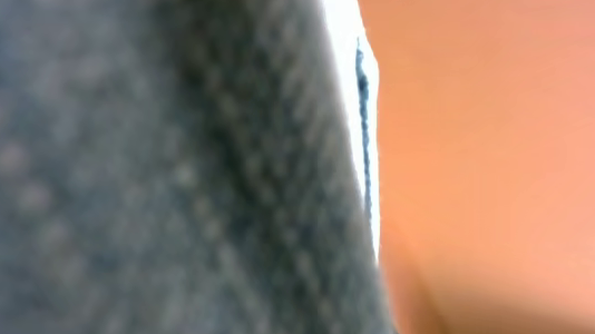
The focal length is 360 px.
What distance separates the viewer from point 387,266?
1.895ft

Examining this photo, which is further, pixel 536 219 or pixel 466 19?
pixel 536 219

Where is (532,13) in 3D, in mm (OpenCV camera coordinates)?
(198, -129, 289)

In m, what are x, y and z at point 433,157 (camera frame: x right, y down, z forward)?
(0.180, -0.012, 0.465)

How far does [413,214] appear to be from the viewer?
0.588 meters

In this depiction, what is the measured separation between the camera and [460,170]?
471 millimetres

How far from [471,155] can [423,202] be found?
13.4 cm

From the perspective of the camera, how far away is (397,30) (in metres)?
0.342

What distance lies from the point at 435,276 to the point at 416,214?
9.78 inches

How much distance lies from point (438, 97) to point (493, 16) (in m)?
0.104

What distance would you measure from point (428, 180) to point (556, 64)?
22.9cm

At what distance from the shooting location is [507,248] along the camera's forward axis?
0.586 meters

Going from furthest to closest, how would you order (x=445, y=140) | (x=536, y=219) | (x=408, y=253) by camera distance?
(x=408, y=253) → (x=536, y=219) → (x=445, y=140)

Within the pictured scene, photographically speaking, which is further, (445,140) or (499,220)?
(499,220)

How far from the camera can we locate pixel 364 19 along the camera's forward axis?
34.3cm

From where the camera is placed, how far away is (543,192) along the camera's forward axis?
45.2 cm

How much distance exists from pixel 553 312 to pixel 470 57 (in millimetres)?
663

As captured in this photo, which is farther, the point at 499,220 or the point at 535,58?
the point at 499,220

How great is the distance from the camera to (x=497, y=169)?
447 millimetres

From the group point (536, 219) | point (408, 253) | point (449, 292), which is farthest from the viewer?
point (449, 292)

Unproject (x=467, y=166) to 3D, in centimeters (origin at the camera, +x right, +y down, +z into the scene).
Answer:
(22.2, -0.1, 45.9)

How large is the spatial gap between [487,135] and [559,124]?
2.83 inches

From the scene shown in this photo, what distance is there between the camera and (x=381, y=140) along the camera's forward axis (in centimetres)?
47.1
